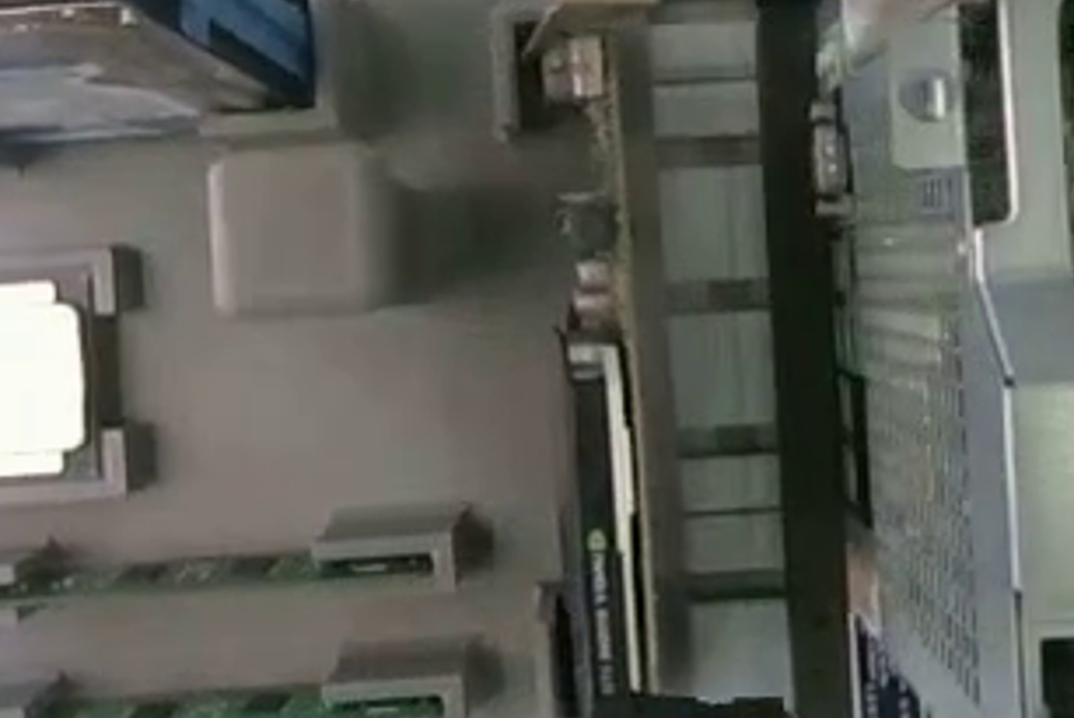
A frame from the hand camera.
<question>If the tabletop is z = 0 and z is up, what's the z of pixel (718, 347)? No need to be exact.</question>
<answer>Approximately 0 in.</answer>
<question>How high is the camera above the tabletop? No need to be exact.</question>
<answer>Approximately 15 in.</answer>
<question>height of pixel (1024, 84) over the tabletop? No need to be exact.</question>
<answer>Approximately 6 in.</answer>
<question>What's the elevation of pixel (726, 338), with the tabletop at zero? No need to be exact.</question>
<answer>Approximately 0 in.</answer>
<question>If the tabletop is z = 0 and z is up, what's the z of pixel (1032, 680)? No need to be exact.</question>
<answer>Approximately 7 in.</answer>
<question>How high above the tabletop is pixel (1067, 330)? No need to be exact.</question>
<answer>Approximately 6 in.</answer>
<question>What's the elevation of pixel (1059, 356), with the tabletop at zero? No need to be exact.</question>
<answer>Approximately 6 in.</answer>
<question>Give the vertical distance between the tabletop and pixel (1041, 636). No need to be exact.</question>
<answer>Approximately 7 in.</answer>
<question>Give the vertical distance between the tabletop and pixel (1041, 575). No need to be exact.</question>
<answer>Approximately 7 in.</answer>
